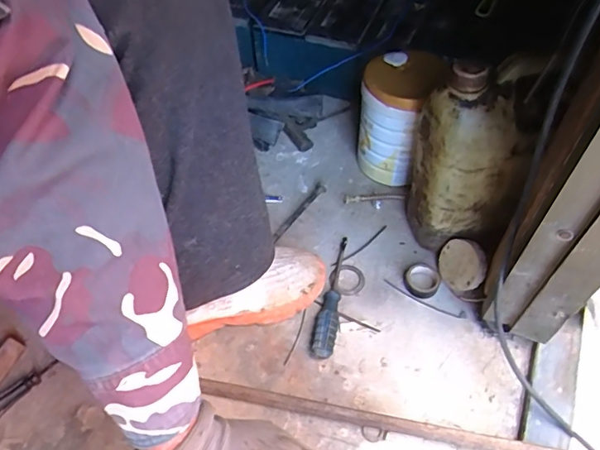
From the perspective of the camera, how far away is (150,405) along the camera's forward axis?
0.30 meters

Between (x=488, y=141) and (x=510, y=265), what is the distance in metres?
0.14

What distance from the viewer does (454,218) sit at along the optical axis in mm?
635

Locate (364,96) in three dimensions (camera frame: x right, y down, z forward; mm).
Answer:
(92, -184, 689)

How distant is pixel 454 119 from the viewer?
1.752 feet

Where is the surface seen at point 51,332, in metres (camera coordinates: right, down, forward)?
(-0.154, 0.067, 0.300)

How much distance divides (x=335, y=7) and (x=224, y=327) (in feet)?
1.98

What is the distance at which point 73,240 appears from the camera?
0.937ft

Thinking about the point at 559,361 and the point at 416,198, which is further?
the point at 416,198

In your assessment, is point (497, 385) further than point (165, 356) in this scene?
Yes

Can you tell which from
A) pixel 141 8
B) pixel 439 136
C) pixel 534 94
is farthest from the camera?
pixel 439 136

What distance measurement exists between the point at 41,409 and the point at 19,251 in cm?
41.1

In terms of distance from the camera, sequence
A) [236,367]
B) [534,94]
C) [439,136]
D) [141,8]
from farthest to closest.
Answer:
[236,367], [439,136], [534,94], [141,8]

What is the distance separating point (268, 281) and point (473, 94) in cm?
33.0

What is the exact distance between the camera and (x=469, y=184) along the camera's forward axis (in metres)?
0.59

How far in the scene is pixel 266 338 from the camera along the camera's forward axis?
64.0 cm

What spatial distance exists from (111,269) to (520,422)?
0.49m

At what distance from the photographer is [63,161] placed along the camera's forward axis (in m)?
0.28

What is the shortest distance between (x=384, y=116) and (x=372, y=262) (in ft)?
0.69

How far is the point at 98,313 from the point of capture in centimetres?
29.3

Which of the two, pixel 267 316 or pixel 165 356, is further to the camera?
pixel 267 316

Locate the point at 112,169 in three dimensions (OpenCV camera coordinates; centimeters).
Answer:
(-11.2, -3.3, 28.8)

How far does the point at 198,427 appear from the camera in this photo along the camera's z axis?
323mm
